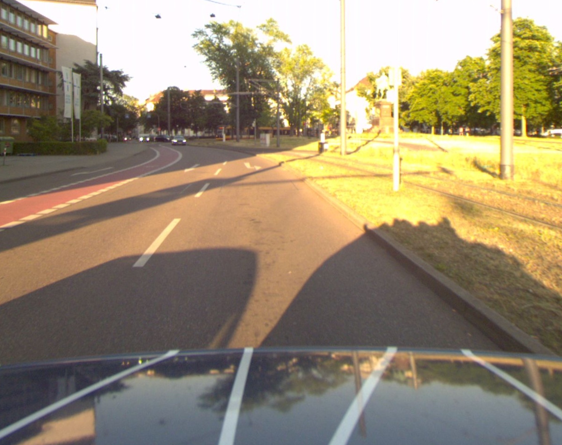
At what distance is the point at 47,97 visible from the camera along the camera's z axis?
5080 cm

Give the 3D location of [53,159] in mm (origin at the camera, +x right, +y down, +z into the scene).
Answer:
(-15435, -4145, 27185)

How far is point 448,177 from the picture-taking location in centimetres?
1552

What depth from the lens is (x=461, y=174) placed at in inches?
663

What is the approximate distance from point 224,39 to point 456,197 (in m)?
58.5

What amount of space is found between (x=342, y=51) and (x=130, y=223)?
22.8m

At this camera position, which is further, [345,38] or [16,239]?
[345,38]

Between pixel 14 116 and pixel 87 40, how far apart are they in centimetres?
1801

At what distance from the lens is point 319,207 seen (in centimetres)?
980

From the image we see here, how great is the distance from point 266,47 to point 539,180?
54.8 m

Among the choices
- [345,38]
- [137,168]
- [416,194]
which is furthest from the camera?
[345,38]

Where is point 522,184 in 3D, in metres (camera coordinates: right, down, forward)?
(7.29, -1.26, 13.55)

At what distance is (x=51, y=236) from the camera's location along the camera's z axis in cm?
740

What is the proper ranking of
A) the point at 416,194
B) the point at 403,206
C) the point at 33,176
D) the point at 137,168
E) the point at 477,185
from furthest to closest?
1. the point at 137,168
2. the point at 33,176
3. the point at 477,185
4. the point at 416,194
5. the point at 403,206

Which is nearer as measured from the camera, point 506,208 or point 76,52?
point 506,208

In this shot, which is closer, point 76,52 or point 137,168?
point 137,168

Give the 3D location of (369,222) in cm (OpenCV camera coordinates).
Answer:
(151, -4, 770)

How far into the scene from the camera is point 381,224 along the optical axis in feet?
24.5

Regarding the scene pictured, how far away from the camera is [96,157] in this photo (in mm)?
30821

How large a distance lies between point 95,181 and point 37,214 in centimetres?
739

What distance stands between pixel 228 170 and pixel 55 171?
8689 millimetres

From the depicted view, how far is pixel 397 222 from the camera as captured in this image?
7.76 metres

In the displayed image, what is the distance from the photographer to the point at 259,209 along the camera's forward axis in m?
9.51
